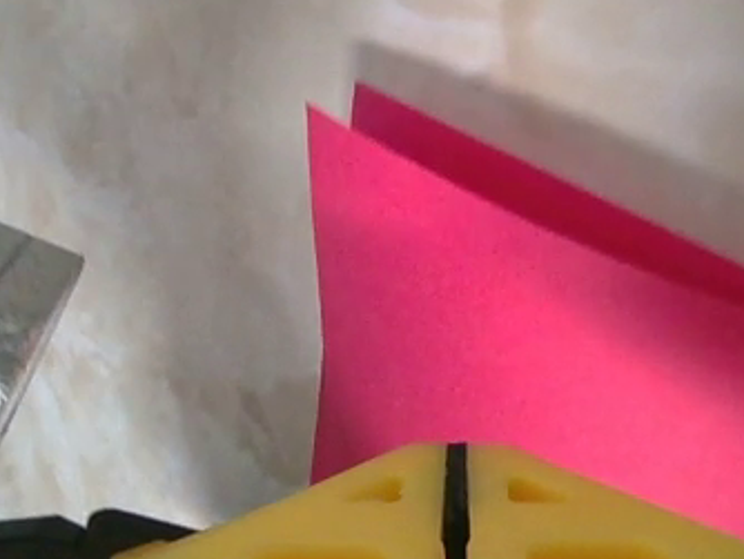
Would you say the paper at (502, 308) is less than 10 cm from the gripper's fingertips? yes
